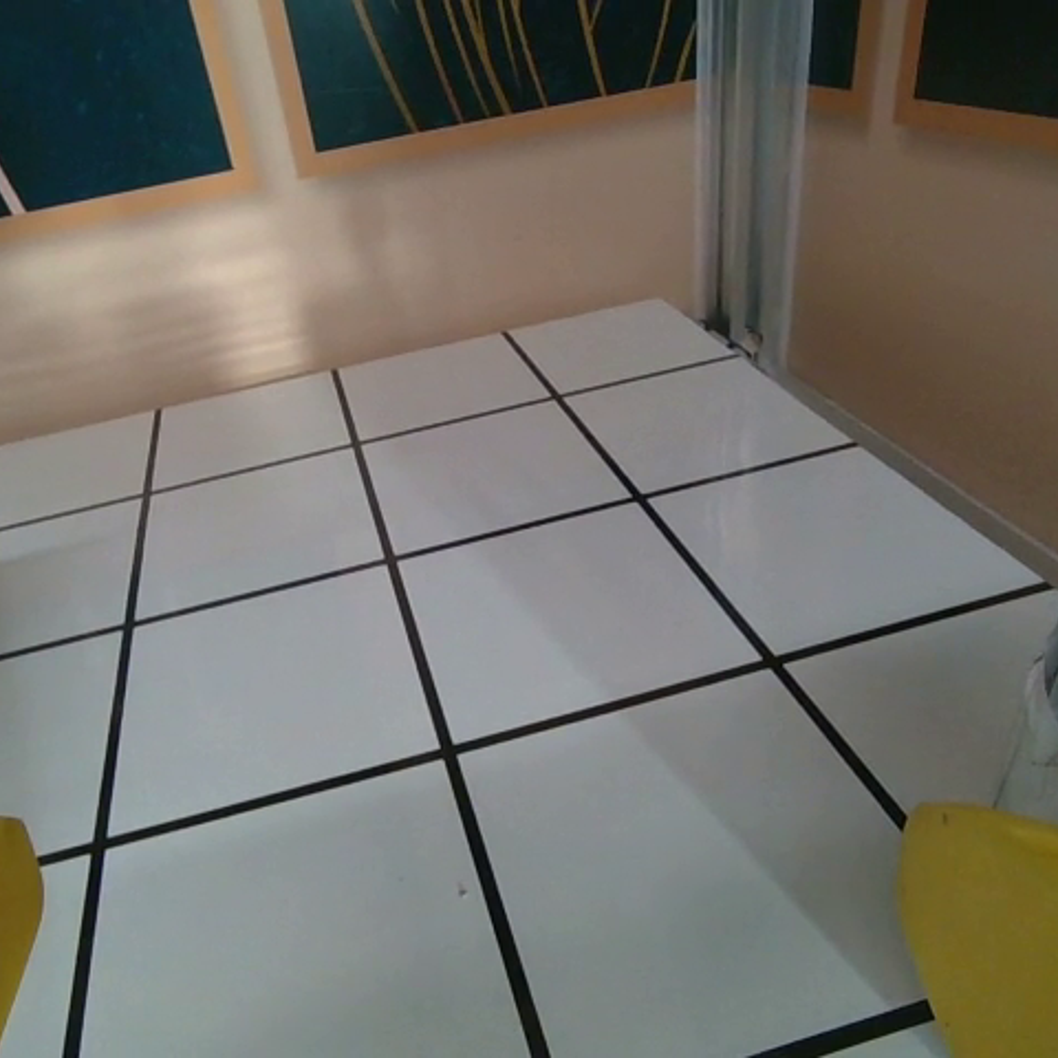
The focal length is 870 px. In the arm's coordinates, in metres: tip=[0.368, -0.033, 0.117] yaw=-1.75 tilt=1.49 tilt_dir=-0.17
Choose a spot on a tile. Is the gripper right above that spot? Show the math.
Tile: at (318, 926)
Where the gripper would land: below the image
Error right in the image ≈ -0.049 m
Error up in the image ≈ 0.068 m
Image right, in the arm's axes = (cos(yaw), sin(yaw)) = (cos(-1.75), sin(-1.75)) = (-0.178, -0.984)
Image up, in the arm's axes = (-sin(yaw), cos(yaw)) = (0.984, -0.178)
Move = error right × image right + error up × image up = -0.049 × (-0.178, -0.984) + 0.068 × (0.984, -0.178) = (0.076, 0.036) m
Goal = tip + move = (0.368, -0.033) + (0.076, 0.036) = (0.444, 0.003) m
Distance to move = √(0.076² + 0.036²) = 0.084 m
Lined up (within 0.02 m)? 0.084 ≥ 0.02, so no
